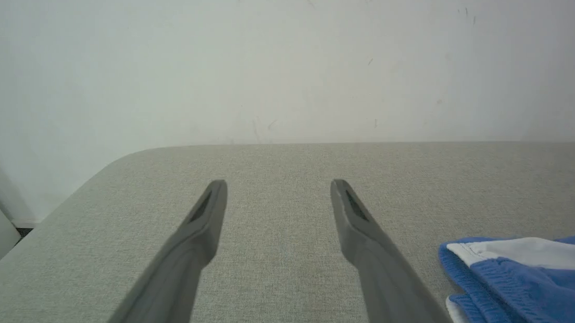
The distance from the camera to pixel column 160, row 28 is 0.50 metres.
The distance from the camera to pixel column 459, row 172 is 0.35 metres.
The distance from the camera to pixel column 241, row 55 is 0.51 metres.
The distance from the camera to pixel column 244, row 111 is 0.57 metres.
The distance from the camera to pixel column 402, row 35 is 0.48 metres.
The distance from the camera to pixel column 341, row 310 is 0.19 metres.
